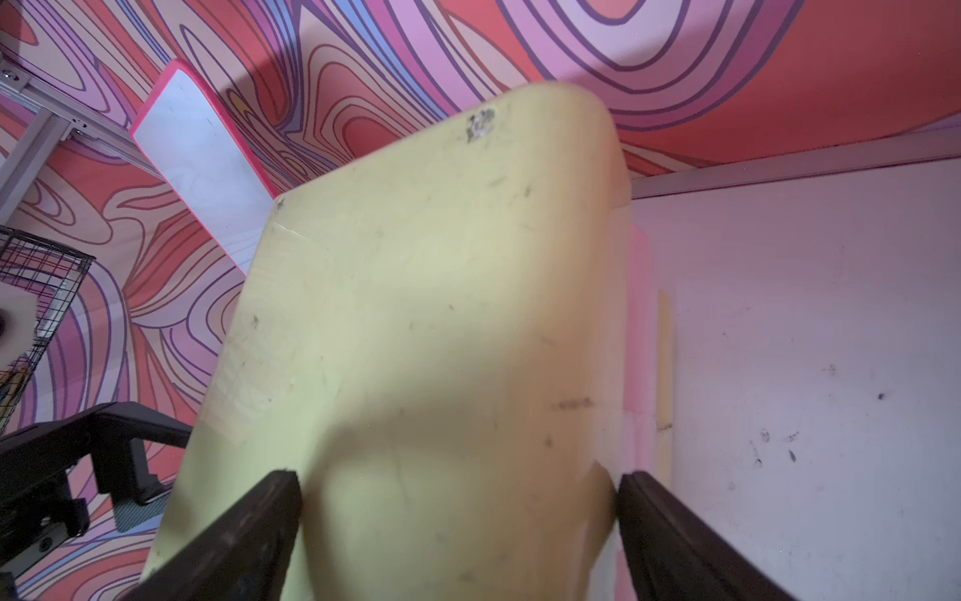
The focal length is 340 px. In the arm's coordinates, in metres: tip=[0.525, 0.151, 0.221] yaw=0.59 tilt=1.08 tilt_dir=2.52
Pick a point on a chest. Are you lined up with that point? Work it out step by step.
Chest: pixel (416, 312)
Where the gripper would land, going straight down: (469, 492)
Error right in the picture ≈ -0.003 m
Error up in the picture ≈ 0.044 m
Picture right, in the arm's axes = (cos(yaw), sin(yaw)) = (cos(0.59), sin(0.59)) = (0.831, 0.556)
Picture up, in the arm's axes = (-sin(yaw), cos(yaw)) = (-0.556, 0.831)
Move = error right * picture right + error up * picture up = -0.003 * (0.831, 0.556) + 0.044 * (-0.556, 0.831) = (-0.027, 0.035) m
Target = tip + move = (0.525, 0.151) + (-0.027, 0.035) = (0.498, 0.186) m
Length of the move = sqrt((-0.027)^2 + 0.035^2) = 0.044 m
Lined up (within 0.02 m)? 0.044 >= 0.02, so no
